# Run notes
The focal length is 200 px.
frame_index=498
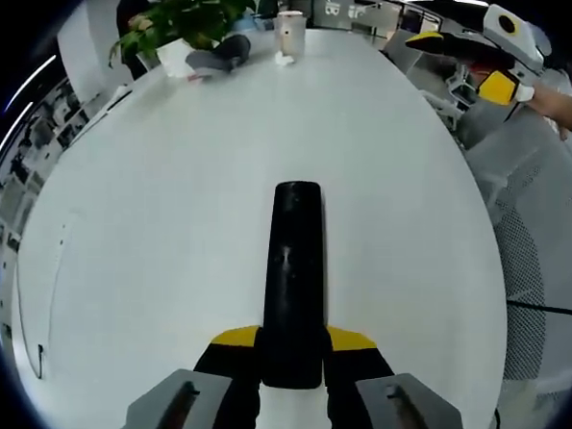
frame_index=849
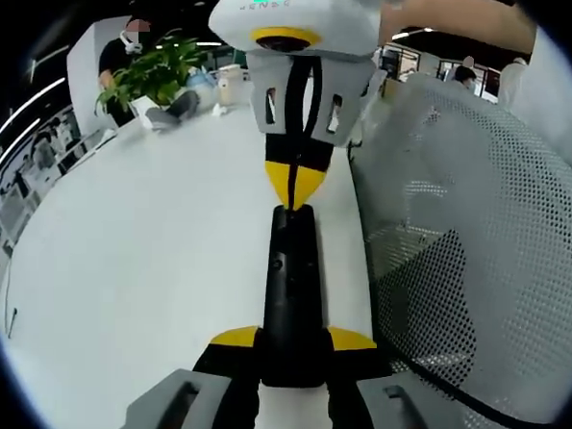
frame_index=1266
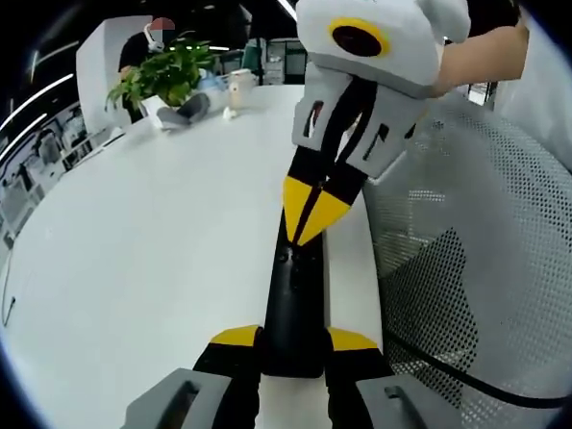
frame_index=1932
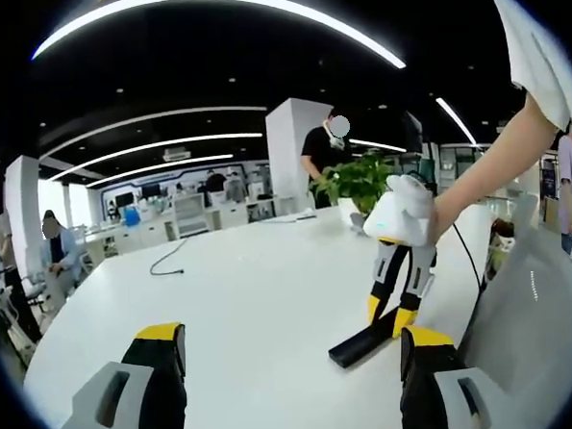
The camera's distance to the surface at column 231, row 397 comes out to 156 mm.
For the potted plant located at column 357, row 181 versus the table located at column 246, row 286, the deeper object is the potted plant.
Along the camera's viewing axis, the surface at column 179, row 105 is 2593 mm out.
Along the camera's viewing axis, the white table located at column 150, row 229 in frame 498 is 174 mm out.
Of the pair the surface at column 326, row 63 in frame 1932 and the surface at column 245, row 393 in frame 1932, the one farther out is the surface at column 326, row 63 in frame 1932.
